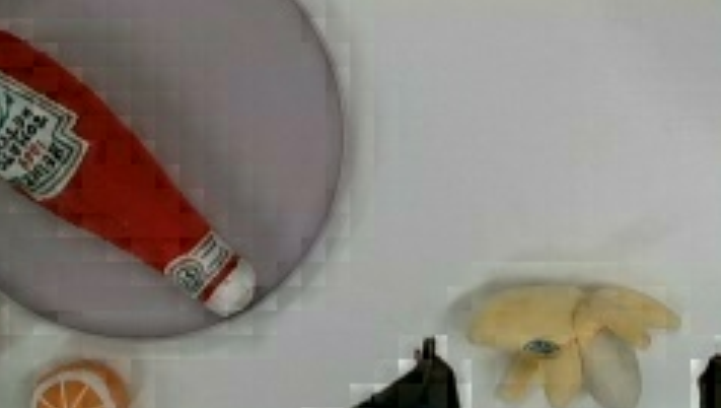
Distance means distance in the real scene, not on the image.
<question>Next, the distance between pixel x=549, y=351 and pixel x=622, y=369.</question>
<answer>46mm.</answer>
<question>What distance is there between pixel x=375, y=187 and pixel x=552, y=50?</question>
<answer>135mm.</answer>
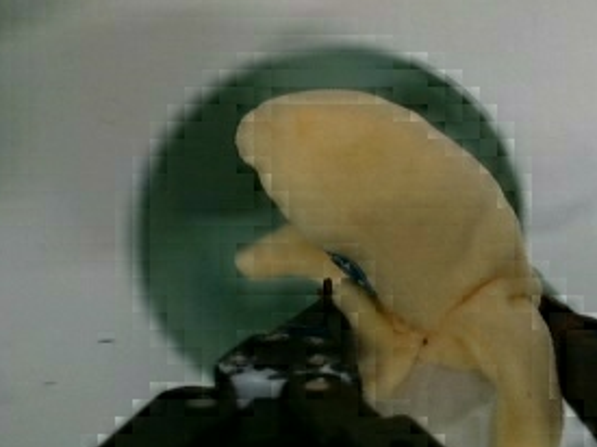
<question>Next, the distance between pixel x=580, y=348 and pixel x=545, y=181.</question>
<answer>141mm.</answer>
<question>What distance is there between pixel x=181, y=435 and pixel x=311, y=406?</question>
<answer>20mm.</answer>
